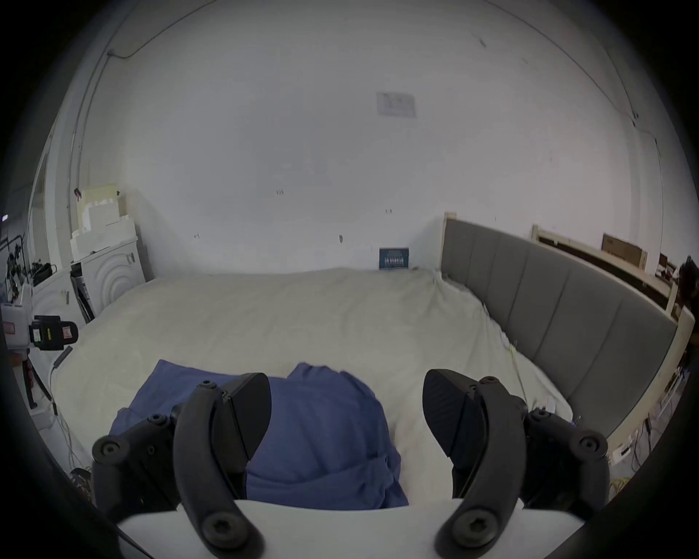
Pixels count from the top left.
Q: Compute the depth of the spot at pixel (430, 347) in camera coordinates. (in cm) Answer in JSON.
A: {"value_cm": 53.1}
Q: Tell me the distance from the camera to the spot at pixel (285, 345). (in cm) Answer in JSON.
A: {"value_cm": 56.8}
Q: What is the true 3D distance from the spot at pixel (285, 345) to the spot at pixel (458, 205)? (in cm) Answer in JSON.
A: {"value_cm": 119.4}
Q: The spot at pixel (238, 191) — depth? (in cm) Answer in JSON.
A: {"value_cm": 105.3}
Q: need distance the spot at pixel (238, 191) to the spot at pixel (469, 249)
(in cm) Answer in JSON.
A: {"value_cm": 127.8}
Q: Who's closer to the camera, the spot at pixel (481, 311) or the spot at pixel (458, 205)? Answer in JSON.
A: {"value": "spot at pixel (481, 311)"}
